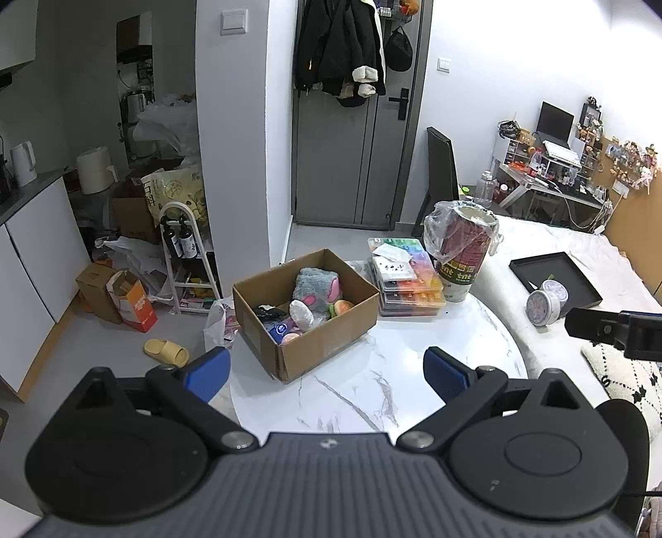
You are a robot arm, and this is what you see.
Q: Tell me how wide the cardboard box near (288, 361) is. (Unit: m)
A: 0.225
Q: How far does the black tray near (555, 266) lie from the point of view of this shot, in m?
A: 1.196
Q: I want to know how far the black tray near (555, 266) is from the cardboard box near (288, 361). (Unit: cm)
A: 139.8
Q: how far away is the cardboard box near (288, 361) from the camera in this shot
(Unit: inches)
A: 17.1
